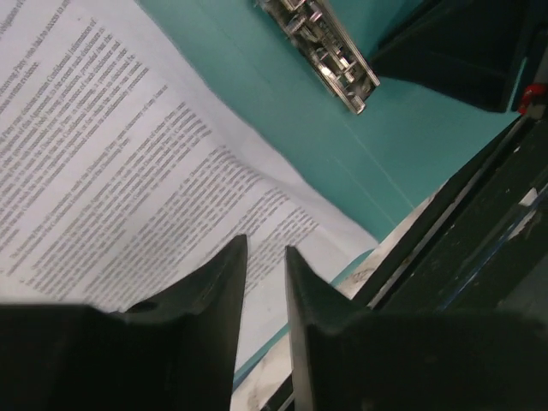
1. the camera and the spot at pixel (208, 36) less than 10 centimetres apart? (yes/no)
No.
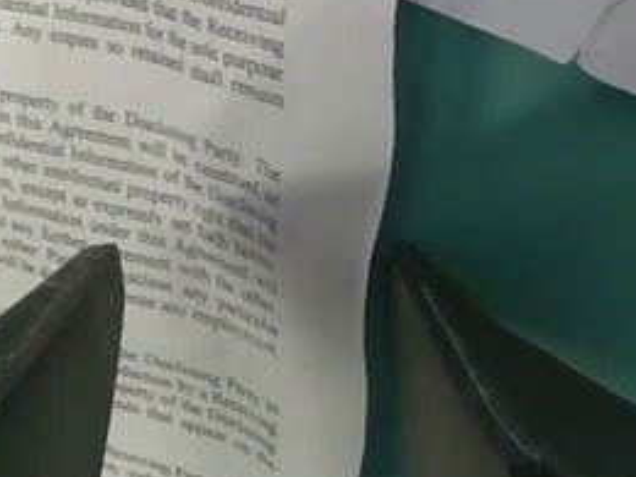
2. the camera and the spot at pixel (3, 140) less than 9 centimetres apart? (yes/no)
No.
